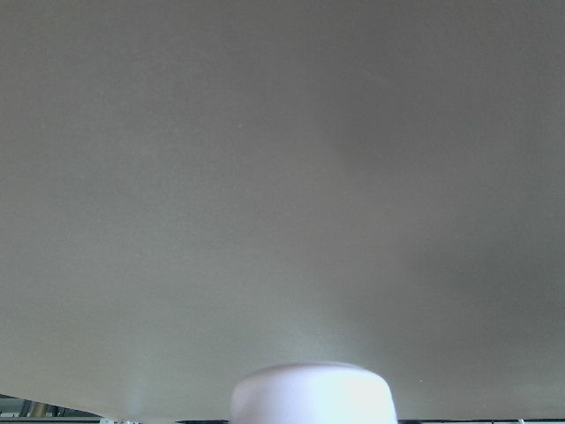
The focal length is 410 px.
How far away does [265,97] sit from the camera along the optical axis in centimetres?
11.4

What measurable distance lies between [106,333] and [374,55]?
30.8 cm

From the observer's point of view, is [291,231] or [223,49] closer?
[223,49]

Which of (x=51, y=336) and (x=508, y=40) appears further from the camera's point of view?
(x=51, y=336)

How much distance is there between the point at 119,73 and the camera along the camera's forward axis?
110mm

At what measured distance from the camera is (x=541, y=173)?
0.137 m

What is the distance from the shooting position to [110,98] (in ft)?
0.385

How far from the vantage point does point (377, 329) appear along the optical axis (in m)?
0.288

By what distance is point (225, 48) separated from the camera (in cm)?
10.1

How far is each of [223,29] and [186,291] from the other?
0.174 m

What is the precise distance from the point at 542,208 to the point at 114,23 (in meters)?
0.155

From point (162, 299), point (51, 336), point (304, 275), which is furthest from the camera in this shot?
point (51, 336)

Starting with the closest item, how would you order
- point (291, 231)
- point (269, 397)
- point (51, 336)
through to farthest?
point (269, 397) < point (291, 231) < point (51, 336)

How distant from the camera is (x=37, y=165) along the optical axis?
0.478 feet

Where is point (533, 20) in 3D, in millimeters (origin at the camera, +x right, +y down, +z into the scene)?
(56, -43, 92)

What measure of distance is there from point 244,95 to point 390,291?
0.502ft

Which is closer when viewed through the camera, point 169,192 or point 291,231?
point 169,192

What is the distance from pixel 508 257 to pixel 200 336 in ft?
0.745

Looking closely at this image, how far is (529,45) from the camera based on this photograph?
9.7cm

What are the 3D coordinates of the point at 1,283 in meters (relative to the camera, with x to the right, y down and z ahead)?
(-0.169, 0.041, 0.246)

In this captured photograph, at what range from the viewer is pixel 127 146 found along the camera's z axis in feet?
0.442

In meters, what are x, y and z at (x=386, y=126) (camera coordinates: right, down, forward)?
(0.031, -0.026, 0.122)

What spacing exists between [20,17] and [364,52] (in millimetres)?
83
